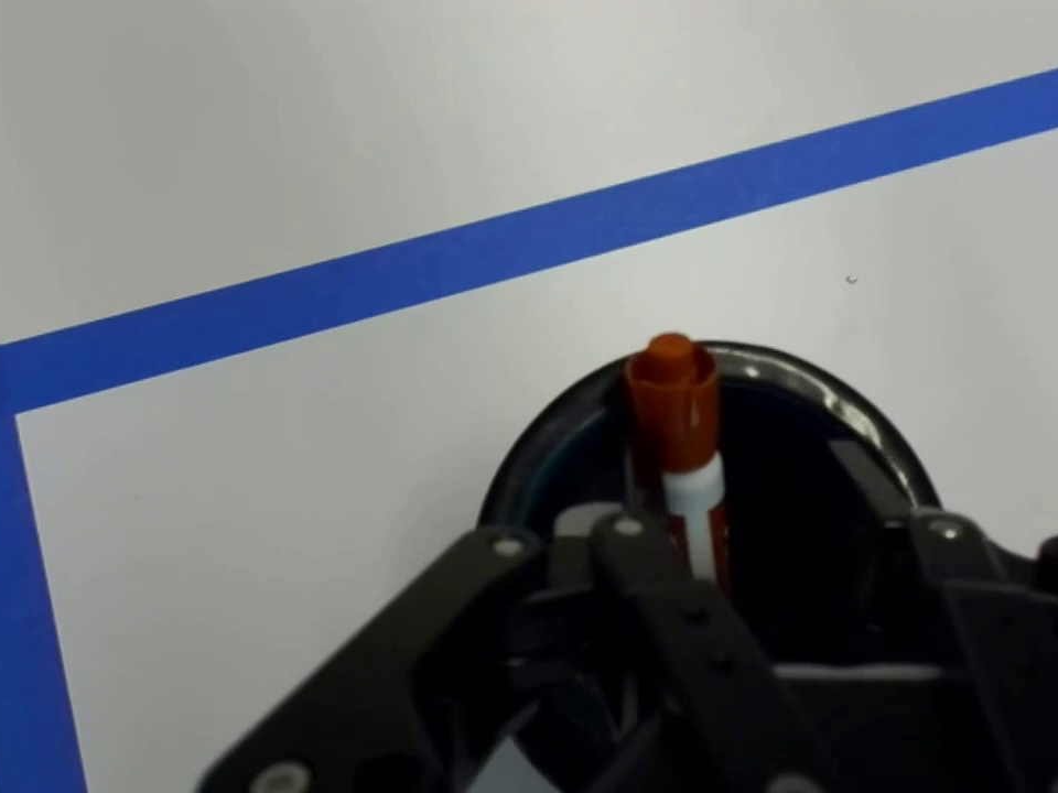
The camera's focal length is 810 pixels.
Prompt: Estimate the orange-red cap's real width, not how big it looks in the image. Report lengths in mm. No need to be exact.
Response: 17 mm

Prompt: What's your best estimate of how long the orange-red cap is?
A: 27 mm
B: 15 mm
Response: A: 27 mm

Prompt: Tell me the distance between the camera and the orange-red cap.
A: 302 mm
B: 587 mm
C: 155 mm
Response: C: 155 mm

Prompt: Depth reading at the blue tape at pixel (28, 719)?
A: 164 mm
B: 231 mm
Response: B: 231 mm

